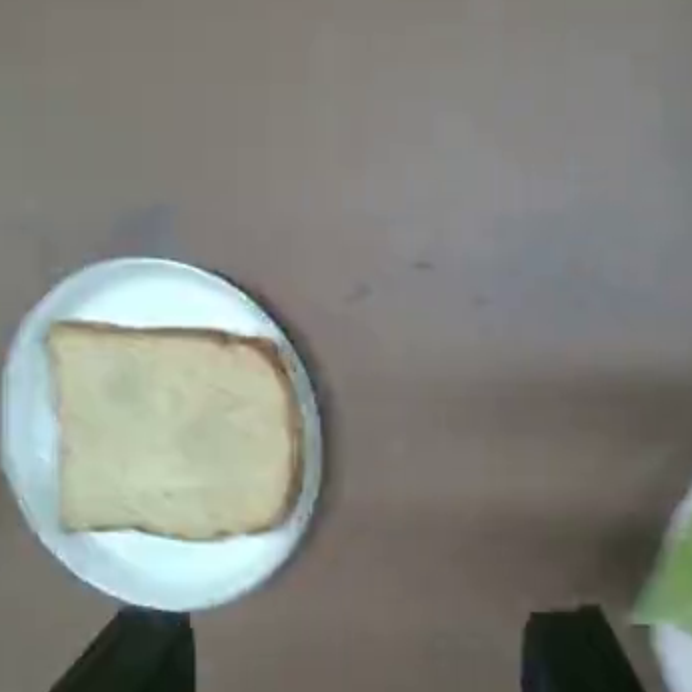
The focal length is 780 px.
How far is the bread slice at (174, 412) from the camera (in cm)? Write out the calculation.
Physical size ≈ 10.7 cm
Opposite edges: (174, 329), (174, 537)
Size in the image = 537 - 329 = 208 px
Distance from the camera = focal length × physical size / size in the image = 780 × 10.7 / 208 = 40.1 cm
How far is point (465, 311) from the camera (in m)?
0.366
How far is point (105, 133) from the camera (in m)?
0.408
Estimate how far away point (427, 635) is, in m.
0.390
